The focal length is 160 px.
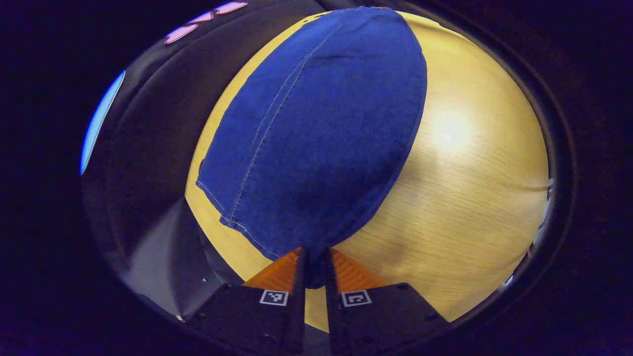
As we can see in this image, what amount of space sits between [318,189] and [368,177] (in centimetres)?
5.5

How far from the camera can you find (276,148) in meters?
0.198

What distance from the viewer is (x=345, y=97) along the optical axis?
162 millimetres

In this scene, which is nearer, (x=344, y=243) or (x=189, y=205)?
(x=344, y=243)

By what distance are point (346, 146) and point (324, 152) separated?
0.083 ft

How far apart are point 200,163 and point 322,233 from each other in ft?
1.361

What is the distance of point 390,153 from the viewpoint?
139mm

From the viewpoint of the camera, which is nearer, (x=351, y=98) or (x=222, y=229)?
(x=351, y=98)

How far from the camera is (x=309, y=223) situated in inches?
6.71

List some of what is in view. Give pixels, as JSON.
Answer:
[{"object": "wooden table", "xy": [470, 198]}]

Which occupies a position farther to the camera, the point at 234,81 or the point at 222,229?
the point at 234,81

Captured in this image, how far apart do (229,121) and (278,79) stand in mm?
143

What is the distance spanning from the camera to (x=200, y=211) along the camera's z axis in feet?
1.084

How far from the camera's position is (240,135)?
248 mm

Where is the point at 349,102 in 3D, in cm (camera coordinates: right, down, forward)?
(3.9, -10.3, 16.0)

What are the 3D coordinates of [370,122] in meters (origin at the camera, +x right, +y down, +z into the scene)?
(0.057, -0.069, 0.149)

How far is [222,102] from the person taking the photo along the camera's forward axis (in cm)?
36.8

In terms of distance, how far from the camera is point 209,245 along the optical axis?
0.410 metres
